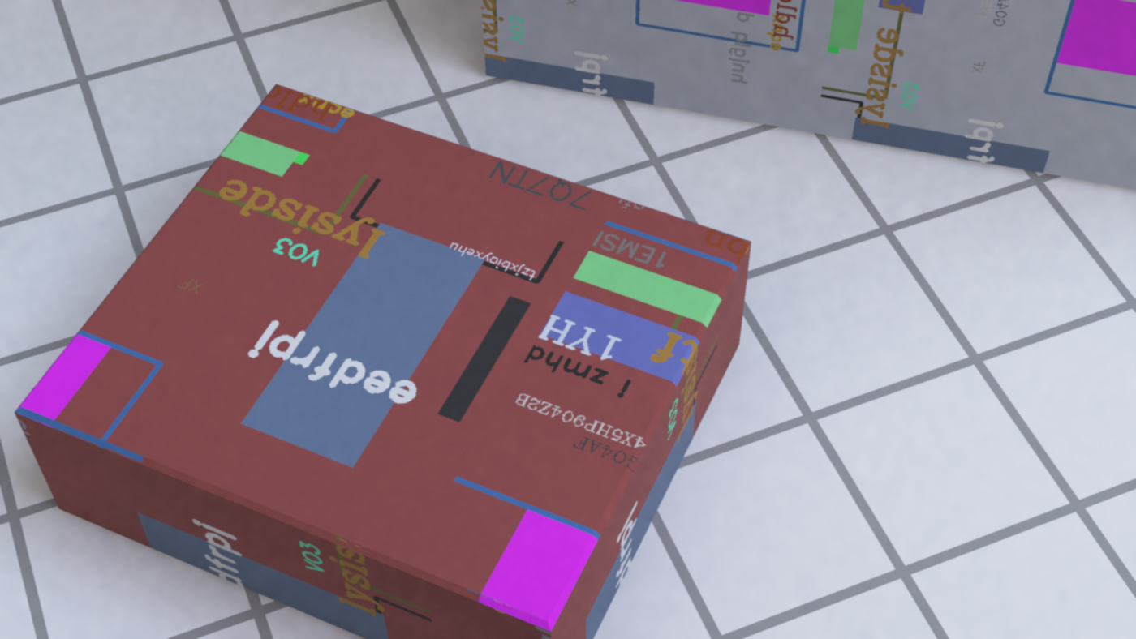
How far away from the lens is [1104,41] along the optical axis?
277 mm

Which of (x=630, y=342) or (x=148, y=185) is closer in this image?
(x=630, y=342)

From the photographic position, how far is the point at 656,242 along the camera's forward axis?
25.9 cm

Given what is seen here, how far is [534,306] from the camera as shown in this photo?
25.1 cm

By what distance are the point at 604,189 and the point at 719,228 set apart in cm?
2.2

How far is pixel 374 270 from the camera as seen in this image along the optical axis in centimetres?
25.6

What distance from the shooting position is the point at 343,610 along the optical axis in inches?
9.58

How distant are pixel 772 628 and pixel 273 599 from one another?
0.074m

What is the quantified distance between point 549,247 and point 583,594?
0.056 metres

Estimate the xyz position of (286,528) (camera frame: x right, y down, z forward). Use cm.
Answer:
(-3.8, 2.8, 23.1)

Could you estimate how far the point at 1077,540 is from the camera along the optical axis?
0.258 meters

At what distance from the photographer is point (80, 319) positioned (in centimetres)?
28.6

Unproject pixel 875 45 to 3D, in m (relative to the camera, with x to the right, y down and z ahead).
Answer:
(0.052, -0.047, 0.290)

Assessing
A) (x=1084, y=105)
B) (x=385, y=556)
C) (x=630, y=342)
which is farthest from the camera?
(x=1084, y=105)

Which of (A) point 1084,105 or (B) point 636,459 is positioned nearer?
(B) point 636,459

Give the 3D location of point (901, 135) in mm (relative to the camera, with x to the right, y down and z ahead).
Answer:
(60, -33, 305)

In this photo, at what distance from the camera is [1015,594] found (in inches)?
9.93

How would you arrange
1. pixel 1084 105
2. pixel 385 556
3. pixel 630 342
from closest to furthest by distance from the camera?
pixel 385 556 < pixel 630 342 < pixel 1084 105

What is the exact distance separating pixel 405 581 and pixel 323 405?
0.030 metres

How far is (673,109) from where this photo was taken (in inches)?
12.40

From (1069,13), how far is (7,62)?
0.637 ft

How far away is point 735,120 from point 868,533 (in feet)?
0.292

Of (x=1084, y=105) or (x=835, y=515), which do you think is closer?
(x=835, y=515)
